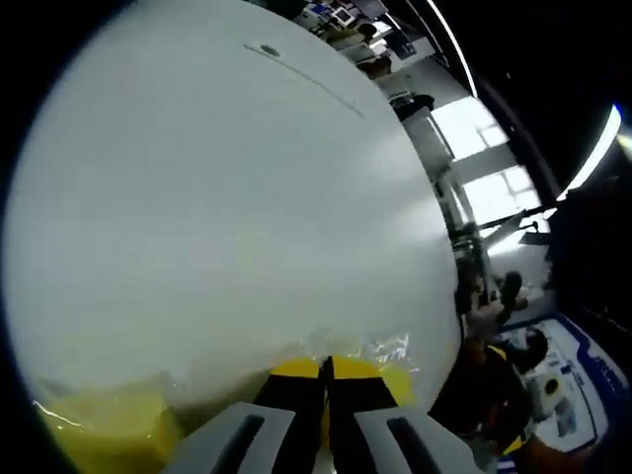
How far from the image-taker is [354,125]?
0.979ft

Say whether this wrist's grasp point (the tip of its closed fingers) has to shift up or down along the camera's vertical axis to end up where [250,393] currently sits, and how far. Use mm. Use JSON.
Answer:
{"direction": "down", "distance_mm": 25}

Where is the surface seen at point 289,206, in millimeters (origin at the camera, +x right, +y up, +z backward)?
(-27, 36, -151)

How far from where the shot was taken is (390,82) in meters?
1.761

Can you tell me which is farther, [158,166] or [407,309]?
[407,309]

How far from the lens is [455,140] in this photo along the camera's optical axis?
11.092ft

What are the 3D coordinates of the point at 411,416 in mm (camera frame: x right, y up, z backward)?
(27, -50, -47)

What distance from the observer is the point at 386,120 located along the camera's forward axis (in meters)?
0.511

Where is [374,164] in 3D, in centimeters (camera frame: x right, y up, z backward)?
(7.6, 14.5, -30.2)

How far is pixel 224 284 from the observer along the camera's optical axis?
0.102 meters

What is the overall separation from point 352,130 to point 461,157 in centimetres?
457.9

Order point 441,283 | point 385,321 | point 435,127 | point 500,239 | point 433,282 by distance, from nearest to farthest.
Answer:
1. point 385,321
2. point 433,282
3. point 441,283
4. point 500,239
5. point 435,127

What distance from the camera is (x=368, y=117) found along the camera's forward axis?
1.265 feet

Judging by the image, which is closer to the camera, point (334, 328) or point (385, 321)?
point (334, 328)

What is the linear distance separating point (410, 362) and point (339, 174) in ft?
0.791

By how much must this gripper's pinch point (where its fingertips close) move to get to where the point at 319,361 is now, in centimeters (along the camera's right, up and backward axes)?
(-0.2, -2.3, -0.7)

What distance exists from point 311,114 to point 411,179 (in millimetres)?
331

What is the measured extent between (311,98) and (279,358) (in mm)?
302

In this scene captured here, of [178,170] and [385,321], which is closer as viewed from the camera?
[178,170]

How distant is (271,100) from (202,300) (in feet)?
0.657

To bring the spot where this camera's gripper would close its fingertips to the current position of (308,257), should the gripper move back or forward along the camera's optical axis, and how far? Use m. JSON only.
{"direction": "forward", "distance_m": 0.027}

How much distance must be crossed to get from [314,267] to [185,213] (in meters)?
0.096

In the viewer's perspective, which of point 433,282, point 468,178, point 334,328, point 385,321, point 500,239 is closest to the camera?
point 334,328

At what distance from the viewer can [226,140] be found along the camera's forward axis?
121 millimetres

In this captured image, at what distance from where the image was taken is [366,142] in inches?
12.28

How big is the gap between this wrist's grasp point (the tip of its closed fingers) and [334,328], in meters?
0.028

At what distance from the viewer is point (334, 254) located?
0.565 ft
